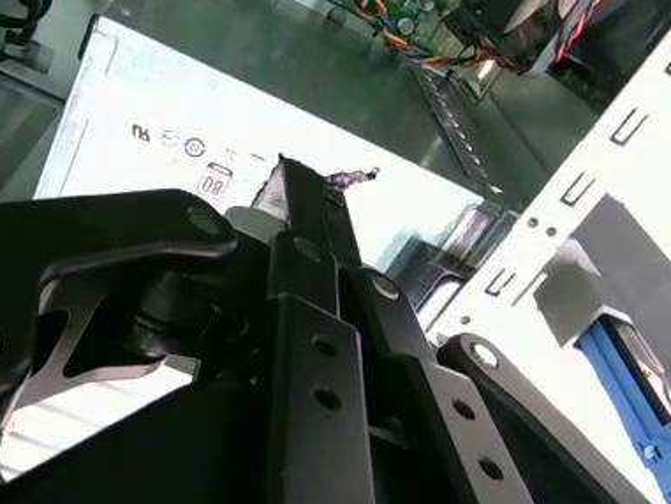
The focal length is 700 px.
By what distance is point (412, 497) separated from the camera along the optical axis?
0.084 m

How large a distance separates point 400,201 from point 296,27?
108mm

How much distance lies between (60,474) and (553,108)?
219 mm

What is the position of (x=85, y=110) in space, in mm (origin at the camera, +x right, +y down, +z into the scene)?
(-76, -43, 204)

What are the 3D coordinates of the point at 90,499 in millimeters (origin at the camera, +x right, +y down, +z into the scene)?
(-23, 24, 64)

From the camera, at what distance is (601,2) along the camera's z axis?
0.203m

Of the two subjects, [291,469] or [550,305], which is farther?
[550,305]

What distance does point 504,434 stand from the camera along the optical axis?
106 millimetres

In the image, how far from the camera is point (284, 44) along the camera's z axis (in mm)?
261

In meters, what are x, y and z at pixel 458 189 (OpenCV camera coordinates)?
(0.039, -0.020, 0.229)

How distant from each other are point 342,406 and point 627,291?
1.049ft

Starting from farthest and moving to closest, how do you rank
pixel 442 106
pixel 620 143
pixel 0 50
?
1. pixel 0 50
2. pixel 442 106
3. pixel 620 143

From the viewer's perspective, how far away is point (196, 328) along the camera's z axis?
0.110 metres

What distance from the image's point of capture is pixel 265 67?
0.745 ft

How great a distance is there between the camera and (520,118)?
0.276 metres

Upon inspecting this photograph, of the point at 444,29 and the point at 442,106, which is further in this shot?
the point at 444,29

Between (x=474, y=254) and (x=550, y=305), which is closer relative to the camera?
(x=474, y=254)

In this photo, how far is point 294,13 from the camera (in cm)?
31.6

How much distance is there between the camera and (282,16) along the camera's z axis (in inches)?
11.72

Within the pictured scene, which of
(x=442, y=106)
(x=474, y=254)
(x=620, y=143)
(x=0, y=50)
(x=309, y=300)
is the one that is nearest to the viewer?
(x=309, y=300)

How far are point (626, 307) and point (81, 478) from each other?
34.1cm

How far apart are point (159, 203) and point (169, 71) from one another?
10.5 centimetres

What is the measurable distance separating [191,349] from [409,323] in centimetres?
3.6
